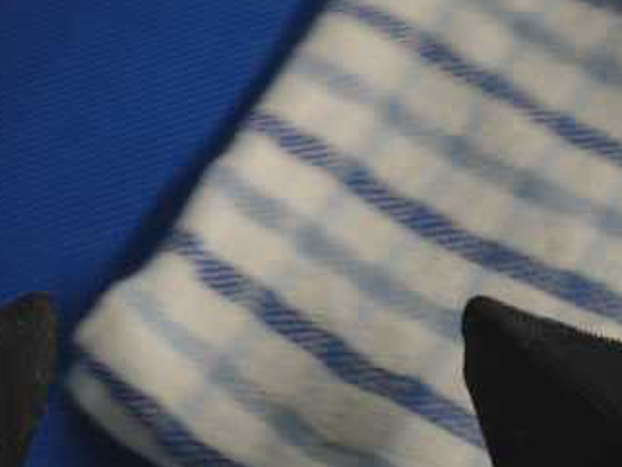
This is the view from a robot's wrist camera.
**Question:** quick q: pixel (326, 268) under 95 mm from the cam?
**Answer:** no

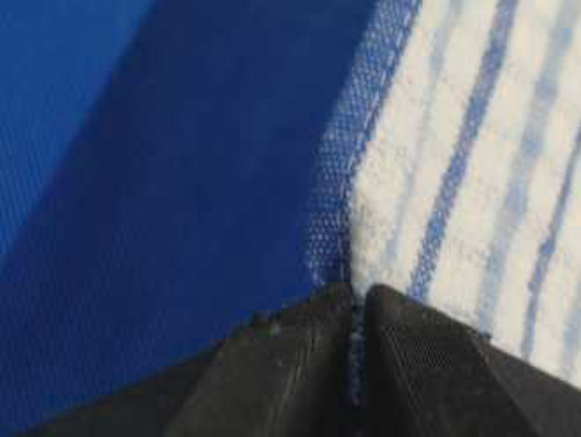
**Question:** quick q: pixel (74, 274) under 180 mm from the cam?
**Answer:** no

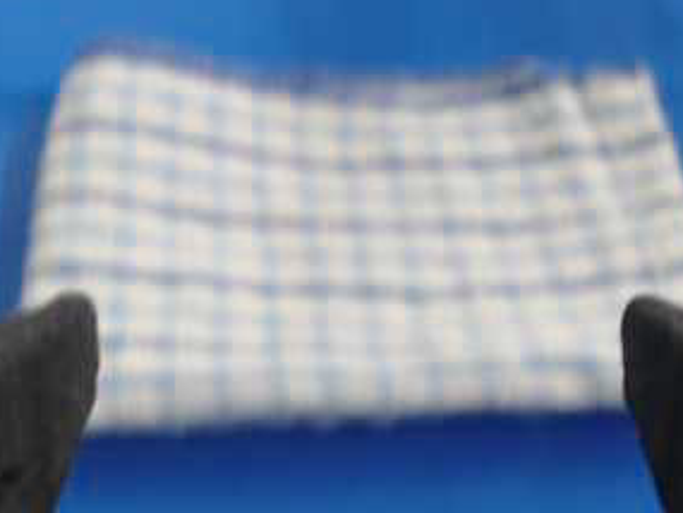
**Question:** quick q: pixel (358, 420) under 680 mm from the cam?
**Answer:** yes

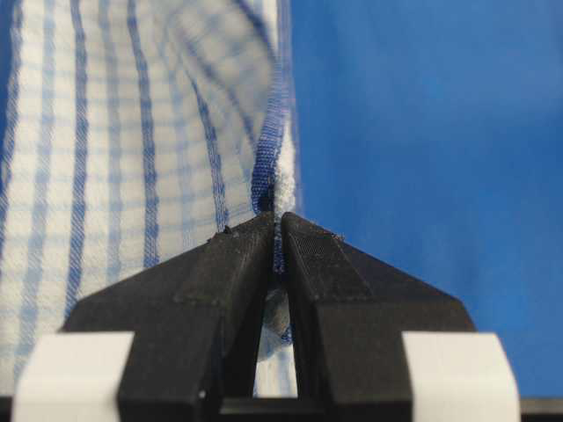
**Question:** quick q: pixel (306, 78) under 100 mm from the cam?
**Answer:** no

